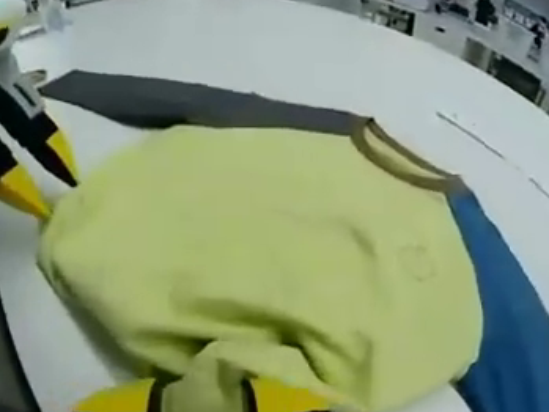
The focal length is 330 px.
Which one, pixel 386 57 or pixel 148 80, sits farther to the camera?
pixel 386 57

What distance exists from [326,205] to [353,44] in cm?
57.2

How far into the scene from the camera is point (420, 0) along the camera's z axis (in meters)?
1.856

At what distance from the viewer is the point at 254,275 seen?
206mm

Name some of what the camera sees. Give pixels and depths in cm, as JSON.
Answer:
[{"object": "sweater", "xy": [271, 253], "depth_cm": 22.0}, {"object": "collar", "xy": [398, 151], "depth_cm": 34.3}]

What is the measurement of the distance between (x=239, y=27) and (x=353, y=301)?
697 mm

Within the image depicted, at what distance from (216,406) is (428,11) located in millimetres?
2635

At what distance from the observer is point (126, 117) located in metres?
0.343

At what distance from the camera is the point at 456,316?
0.198m

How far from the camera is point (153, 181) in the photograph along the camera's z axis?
26.1cm

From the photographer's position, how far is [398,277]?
0.219 m

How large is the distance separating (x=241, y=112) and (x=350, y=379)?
30.1 cm

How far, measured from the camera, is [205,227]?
23.1 cm

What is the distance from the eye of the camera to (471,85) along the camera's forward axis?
2.108 ft

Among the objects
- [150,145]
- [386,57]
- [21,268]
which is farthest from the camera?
[386,57]

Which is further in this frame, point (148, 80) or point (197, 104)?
point (148, 80)

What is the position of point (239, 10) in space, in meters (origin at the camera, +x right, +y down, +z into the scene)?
(-0.073, -0.593, 0.880)

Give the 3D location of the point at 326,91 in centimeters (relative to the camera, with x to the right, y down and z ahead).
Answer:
(7.7, -15.8, 44.3)
